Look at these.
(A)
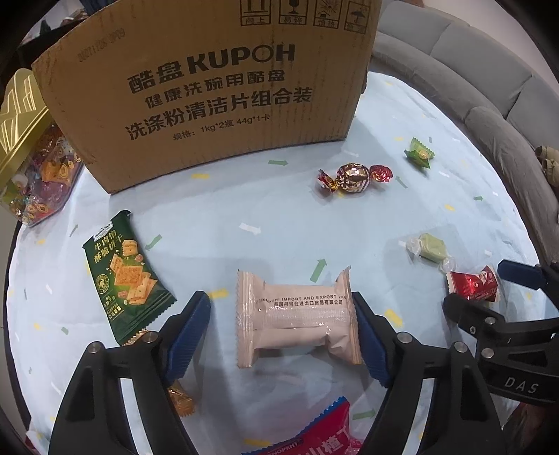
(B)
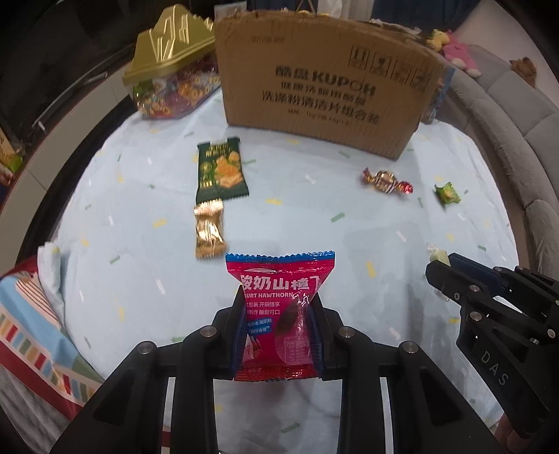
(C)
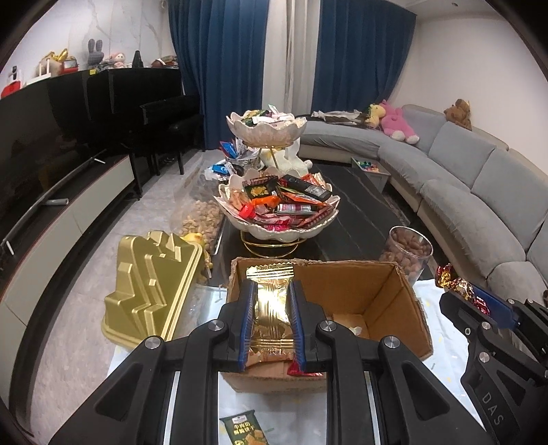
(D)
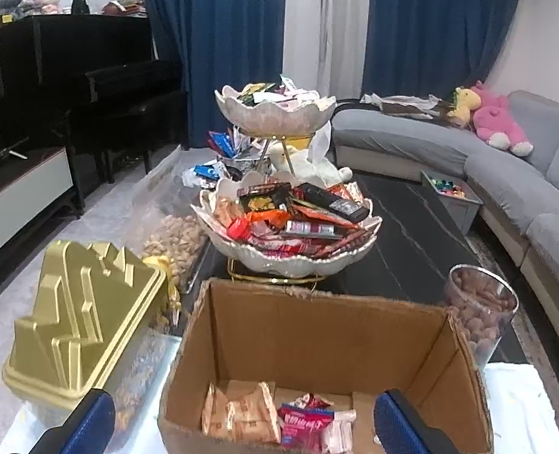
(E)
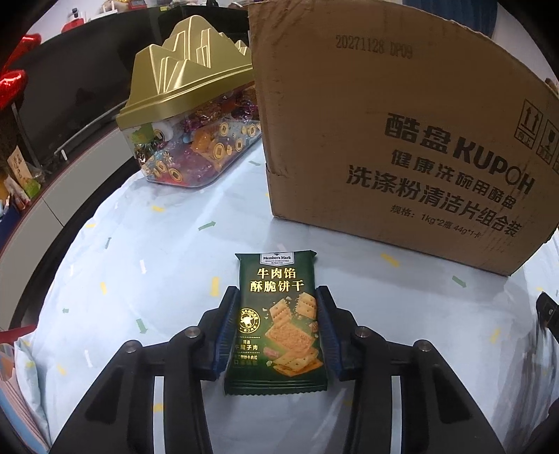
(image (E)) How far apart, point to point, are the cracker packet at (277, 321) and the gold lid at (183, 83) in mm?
approximately 196 mm
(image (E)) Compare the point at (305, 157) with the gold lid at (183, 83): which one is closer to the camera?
the point at (305, 157)
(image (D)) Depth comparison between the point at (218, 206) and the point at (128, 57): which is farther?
the point at (128, 57)
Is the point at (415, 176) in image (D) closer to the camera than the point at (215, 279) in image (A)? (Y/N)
N
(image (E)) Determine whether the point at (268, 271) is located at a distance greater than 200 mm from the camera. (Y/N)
N
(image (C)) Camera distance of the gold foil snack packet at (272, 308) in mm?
approximately 111 mm
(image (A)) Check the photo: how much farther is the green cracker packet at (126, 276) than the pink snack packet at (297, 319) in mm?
approximately 21 mm
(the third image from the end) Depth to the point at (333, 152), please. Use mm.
approximately 1681 mm
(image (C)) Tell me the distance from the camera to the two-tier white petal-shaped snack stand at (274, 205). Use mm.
approximately 432 mm
